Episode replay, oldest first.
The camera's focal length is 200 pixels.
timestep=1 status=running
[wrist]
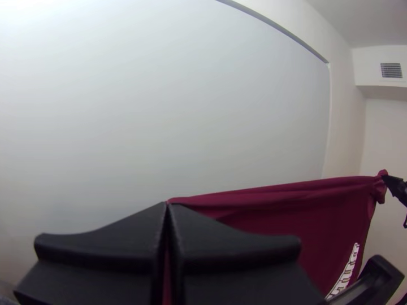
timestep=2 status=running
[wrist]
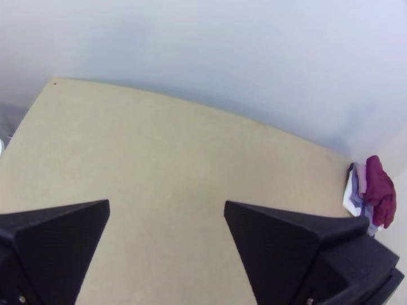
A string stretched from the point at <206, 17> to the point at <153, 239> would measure 0.425 m.
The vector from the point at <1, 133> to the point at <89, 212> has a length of 0.969 m.
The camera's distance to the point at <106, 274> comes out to 0.226 m.
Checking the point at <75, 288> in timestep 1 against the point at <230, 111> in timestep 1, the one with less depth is the point at <75, 288> in timestep 1.
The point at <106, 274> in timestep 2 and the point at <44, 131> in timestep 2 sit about 0.306 m from each other.
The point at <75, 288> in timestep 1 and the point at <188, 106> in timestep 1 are 0.614 m apart.
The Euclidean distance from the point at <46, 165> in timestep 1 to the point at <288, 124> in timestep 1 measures 0.935 m.
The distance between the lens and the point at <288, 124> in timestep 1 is 0.799 m.
